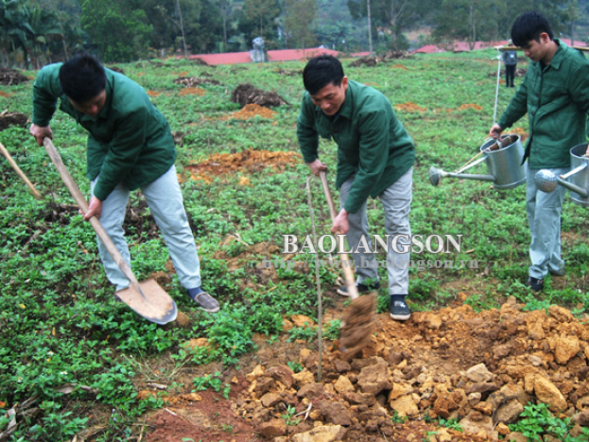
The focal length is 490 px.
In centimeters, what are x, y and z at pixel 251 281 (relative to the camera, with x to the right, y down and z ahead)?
(-32, 46, 372)

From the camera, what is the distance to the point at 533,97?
3.26 metres

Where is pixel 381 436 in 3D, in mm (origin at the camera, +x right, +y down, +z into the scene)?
(415, 1026, 2310)

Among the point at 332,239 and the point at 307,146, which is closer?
the point at 307,146

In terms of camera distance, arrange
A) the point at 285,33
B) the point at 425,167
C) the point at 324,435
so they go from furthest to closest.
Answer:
the point at 285,33 → the point at 425,167 → the point at 324,435

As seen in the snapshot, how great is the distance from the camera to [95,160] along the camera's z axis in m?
3.08

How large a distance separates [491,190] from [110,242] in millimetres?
4312

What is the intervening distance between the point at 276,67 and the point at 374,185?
59.3 ft

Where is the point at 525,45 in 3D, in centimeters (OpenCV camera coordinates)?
(144, -109, 297)

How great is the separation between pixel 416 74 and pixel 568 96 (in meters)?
15.0

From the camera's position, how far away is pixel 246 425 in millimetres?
2379

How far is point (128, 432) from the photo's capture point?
7.70 ft

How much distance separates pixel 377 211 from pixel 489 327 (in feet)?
7.42

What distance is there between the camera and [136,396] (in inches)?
100

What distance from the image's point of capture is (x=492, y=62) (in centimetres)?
2226

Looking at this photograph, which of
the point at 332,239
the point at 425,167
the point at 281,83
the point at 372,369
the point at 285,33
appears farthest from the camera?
the point at 285,33

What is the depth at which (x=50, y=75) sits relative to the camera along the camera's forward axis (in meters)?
3.00

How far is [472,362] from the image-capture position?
272 cm

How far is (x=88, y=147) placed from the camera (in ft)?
10.3

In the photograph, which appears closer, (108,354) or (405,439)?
(405,439)

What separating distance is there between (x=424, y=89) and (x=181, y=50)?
34342 mm

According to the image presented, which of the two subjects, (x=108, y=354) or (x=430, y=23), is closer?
(x=108, y=354)

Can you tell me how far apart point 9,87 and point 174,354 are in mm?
12523
